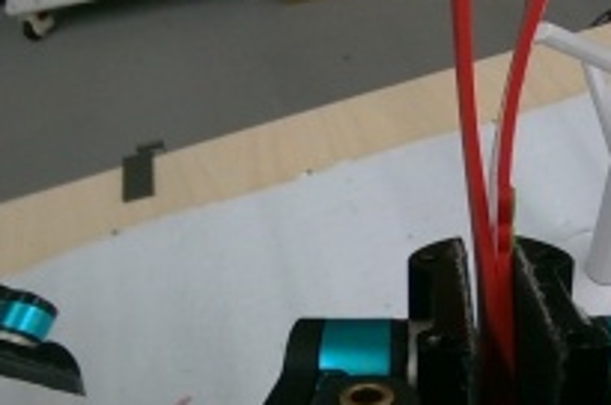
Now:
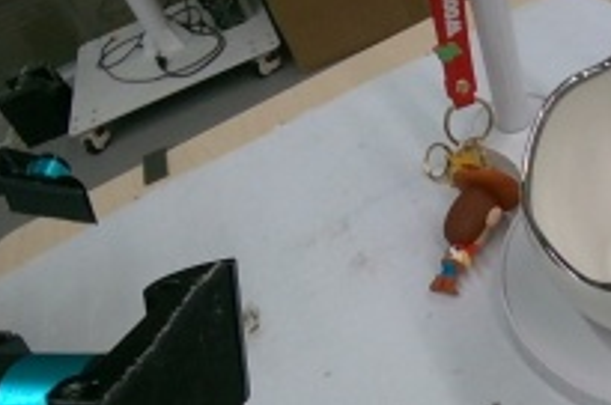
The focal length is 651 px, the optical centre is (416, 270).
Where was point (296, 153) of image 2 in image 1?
[326, 223]
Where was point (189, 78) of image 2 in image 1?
out of view
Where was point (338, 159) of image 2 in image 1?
[379, 249]
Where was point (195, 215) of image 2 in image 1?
[191, 283]
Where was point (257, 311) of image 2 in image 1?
out of view
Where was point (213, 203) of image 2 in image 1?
[215, 271]
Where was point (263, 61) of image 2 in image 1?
out of view
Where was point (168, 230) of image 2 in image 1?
[155, 296]
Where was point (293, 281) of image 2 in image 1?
out of view
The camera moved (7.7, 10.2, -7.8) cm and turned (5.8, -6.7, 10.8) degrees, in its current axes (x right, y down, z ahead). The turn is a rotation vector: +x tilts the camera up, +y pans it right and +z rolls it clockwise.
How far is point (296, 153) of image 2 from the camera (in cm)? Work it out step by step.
Match in image 1: (326, 223)
Lens distortion: small
Corrected for the turn = (326, 223) rotated by (-5.8, 6.7, -10.8) degrees = (401, 299)
Shift in y = 299 - 153 = 146 px
Pixels from centre = 299 - 270 = 29 px
Depth = (focal length · move down - pixels from centre · move ahead) / shift = (651 · 10.2 - 29 · (-7.8)) / 146 = (6640.2 - (-226.2)) / 146 = 6866.4 / 146 = 47.0 cm
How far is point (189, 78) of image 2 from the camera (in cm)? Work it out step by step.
Match in image 1: out of view, so can't triangulate
Depth ≈ 191.6 cm
